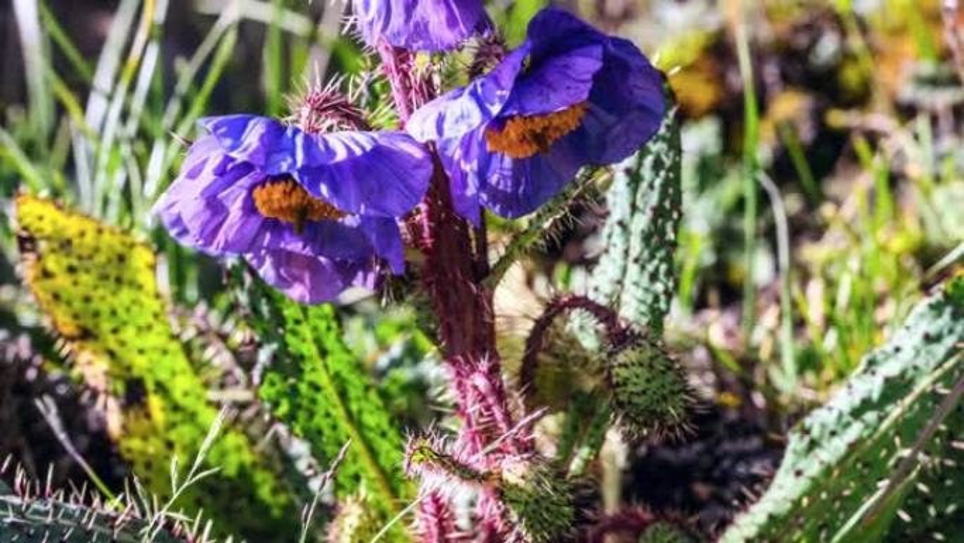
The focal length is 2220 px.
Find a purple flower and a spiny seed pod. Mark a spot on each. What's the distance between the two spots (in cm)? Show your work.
Purple flower: pixel (296, 202), depth ≈ 43.0 cm
Spiny seed pod: pixel (647, 391), depth ≈ 44.4 cm
Offset in the image plane ≈ 7.8 cm
Depth offset = 44.4 - 43.0 = 1.4 cm
Straight-line distance = sqrt(offset in the image plane^2 + depth offset^2) = sqrt(7.8^2 + 1.4^2) = 7.9 cm
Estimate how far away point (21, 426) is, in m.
0.57
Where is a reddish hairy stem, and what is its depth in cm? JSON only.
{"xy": [458, 310], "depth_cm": 45.7}
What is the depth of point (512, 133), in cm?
42.5
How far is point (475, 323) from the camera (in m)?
0.46
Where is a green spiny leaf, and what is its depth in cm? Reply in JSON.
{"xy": [326, 394], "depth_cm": 51.5}
